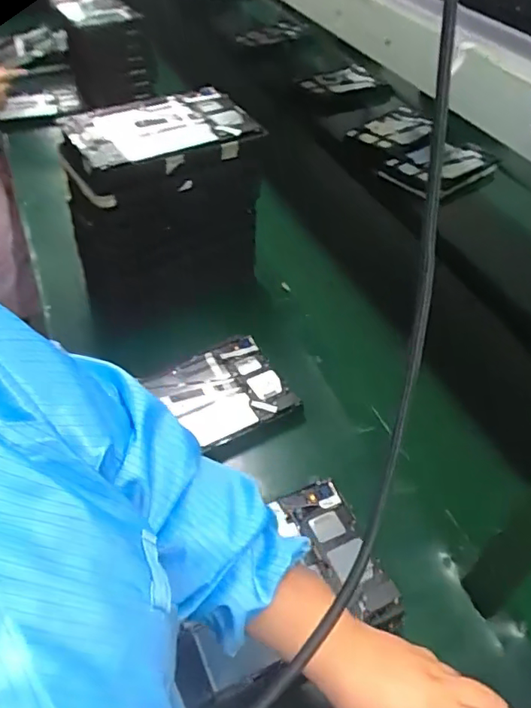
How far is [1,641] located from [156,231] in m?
0.634

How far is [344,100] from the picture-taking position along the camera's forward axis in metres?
1.335

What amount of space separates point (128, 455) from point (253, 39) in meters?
1.534

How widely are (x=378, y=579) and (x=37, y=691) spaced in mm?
403

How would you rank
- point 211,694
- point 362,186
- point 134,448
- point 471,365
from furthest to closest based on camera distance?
point 362,186
point 471,365
point 211,694
point 134,448

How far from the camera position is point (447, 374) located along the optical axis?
984 millimetres

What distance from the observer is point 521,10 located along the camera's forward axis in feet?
1.424

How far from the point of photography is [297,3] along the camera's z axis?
0.594 meters

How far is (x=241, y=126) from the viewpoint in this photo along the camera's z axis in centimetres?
72.9

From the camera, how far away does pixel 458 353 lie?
95.8cm

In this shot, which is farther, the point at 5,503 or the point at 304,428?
the point at 304,428

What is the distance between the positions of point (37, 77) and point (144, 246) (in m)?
0.811

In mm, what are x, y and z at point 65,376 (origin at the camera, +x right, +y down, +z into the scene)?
(-100, 11, 280)

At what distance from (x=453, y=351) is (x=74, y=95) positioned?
1.067 meters

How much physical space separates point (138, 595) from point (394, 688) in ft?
0.708

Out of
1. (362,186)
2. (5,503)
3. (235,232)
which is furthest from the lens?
(362,186)

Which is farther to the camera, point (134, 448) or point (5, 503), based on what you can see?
point (134, 448)

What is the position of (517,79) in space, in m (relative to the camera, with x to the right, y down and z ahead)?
(0.193, -0.211, 0.426)

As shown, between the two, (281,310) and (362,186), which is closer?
(281,310)

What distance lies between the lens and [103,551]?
251 mm

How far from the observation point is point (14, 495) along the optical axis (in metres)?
0.230

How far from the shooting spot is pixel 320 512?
58.7 cm

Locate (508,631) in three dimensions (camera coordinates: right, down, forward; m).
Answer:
(0.244, 0.279, 0.558)
